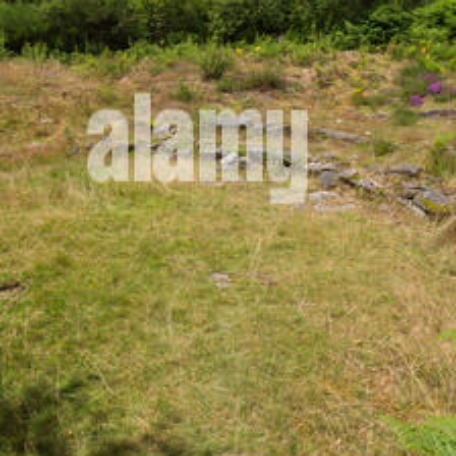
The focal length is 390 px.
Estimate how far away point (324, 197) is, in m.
4.59
